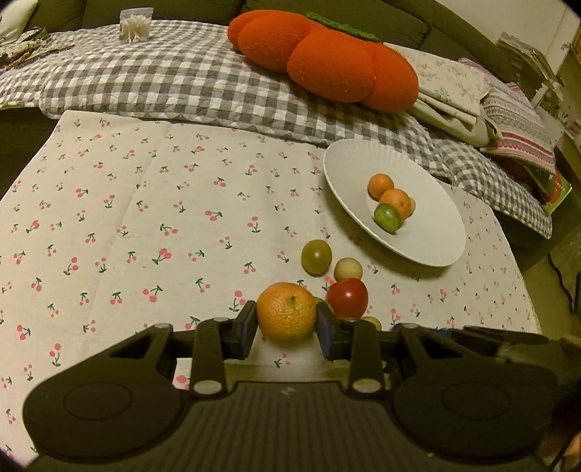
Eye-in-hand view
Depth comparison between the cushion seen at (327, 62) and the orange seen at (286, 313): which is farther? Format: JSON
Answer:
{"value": "cushion"}
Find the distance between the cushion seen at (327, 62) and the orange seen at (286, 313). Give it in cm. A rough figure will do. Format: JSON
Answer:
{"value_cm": 33}
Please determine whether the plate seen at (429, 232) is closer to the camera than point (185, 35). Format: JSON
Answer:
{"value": true}
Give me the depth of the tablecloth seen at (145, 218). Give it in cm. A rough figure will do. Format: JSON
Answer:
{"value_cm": 23}
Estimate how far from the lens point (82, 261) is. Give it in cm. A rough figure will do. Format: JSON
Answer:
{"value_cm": 19}
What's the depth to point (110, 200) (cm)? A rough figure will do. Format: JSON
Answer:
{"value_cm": 23}
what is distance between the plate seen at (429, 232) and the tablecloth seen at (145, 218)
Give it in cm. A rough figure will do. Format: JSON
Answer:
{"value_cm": 33}
